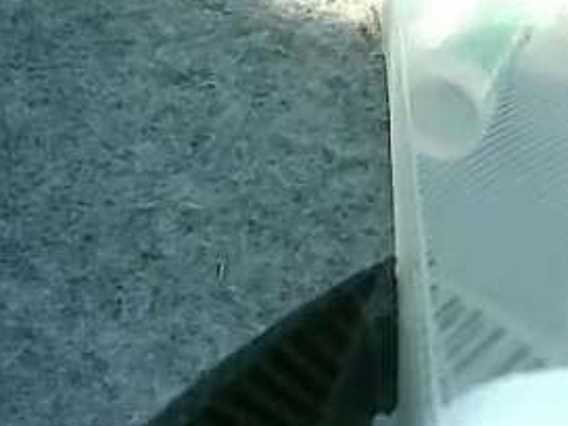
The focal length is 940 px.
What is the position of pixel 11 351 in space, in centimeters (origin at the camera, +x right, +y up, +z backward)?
(-7.5, -3.8, -28.3)

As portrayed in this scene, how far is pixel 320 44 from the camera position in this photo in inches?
10.80

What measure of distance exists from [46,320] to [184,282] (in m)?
0.040

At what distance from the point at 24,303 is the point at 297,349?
0.592 ft

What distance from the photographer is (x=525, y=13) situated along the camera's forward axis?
260mm

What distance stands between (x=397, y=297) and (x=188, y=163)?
0.150m

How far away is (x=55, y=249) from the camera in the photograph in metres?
0.283

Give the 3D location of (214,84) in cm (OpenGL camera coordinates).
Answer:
(-2.0, 3.7, -27.9)

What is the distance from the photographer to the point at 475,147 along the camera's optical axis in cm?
24.6

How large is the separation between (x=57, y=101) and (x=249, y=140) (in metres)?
0.057

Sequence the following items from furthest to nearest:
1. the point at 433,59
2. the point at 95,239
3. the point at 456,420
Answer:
the point at 95,239 > the point at 433,59 > the point at 456,420

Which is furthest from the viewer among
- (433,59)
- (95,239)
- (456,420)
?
(95,239)

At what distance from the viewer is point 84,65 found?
28.5 centimetres

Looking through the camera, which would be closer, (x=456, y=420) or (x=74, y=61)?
(x=456, y=420)

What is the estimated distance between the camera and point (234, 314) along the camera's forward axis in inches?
10.78

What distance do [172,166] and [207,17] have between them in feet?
0.146

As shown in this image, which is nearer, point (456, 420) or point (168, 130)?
point (456, 420)

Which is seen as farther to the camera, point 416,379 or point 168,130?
point 168,130

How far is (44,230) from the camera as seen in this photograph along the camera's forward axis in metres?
0.284

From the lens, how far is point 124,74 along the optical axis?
28.3cm

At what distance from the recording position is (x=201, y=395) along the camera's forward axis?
0.110 metres

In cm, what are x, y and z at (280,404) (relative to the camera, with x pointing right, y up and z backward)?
(0.0, -2.1, -10.9)

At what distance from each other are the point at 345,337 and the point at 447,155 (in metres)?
0.132
